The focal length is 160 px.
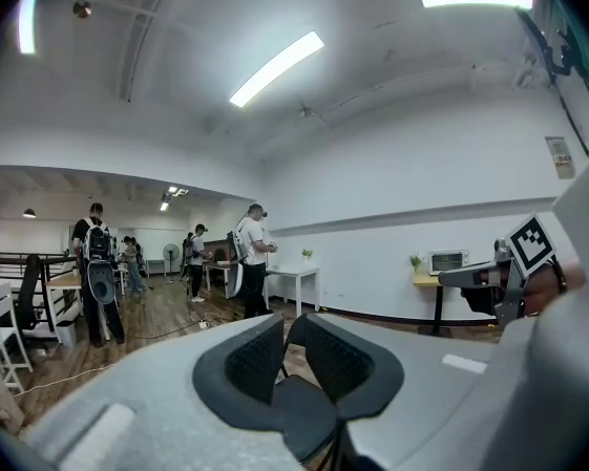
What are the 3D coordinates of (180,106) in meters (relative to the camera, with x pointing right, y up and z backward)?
(-1.954, 2.227, -1.917)

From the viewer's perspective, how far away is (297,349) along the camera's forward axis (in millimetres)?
1519

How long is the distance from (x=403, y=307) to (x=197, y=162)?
3957mm

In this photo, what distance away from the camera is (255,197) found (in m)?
3.385

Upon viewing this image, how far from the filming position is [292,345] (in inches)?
63.16

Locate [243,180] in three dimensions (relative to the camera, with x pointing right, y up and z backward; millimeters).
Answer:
(-1076, 1149, -3152)

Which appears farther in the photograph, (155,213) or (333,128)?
(155,213)

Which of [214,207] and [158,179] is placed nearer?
[158,179]

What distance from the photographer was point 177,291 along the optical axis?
385.1cm

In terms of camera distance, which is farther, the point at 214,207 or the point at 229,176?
the point at 214,207

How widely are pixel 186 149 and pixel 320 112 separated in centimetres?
233.1

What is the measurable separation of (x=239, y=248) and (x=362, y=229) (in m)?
1.763

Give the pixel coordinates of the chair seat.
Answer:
(300,408)

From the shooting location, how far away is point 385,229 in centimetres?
202.2

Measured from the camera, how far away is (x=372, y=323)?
6.312 ft

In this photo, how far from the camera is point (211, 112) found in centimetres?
222.7

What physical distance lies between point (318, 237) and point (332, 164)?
4.124 ft

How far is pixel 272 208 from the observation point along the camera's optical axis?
3.310 meters
